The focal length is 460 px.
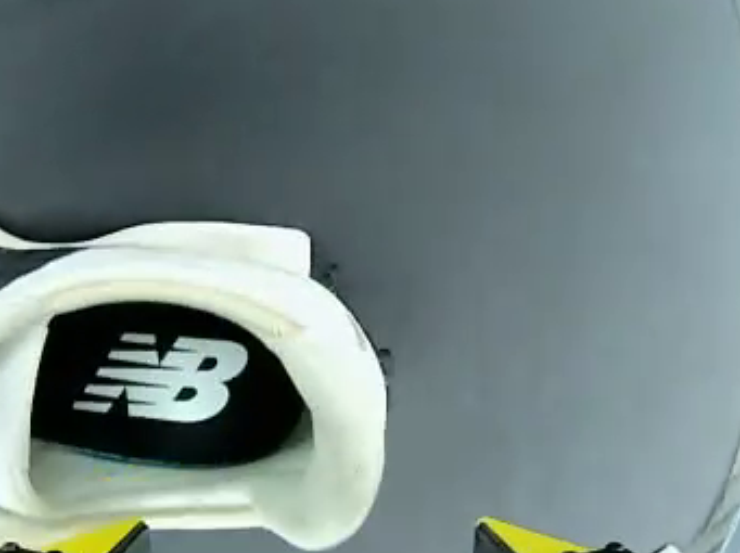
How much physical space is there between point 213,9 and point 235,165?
0.072 meters

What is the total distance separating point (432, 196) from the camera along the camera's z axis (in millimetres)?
208

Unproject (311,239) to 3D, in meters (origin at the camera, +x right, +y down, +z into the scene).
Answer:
(-0.024, -0.016, 0.193)

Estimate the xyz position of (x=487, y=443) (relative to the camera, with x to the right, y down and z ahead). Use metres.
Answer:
(0.069, 0.093, 0.244)

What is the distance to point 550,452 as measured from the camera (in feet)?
0.863

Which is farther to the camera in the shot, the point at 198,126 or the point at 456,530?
the point at 456,530

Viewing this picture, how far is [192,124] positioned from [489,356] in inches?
7.09

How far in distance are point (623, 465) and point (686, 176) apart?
221mm

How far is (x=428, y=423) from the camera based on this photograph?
0.748 ft

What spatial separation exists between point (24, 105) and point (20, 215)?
49mm

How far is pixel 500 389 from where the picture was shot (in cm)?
23.9

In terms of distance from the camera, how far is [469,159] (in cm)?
21.1

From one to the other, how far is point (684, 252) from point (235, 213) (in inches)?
11.90

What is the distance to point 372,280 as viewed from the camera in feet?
0.672

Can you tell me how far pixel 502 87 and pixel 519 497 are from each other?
24.3 centimetres

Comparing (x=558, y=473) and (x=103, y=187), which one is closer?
(x=103, y=187)

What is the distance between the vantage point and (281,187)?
0.608 ft

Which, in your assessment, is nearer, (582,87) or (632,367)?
(582,87)

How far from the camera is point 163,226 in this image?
0.166 m

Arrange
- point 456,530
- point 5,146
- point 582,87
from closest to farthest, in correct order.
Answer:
point 5,146
point 582,87
point 456,530

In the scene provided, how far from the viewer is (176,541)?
0.637ft

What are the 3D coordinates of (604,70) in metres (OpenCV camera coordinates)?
(0.143, -0.129, 0.232)

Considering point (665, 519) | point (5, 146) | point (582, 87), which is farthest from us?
point (665, 519)
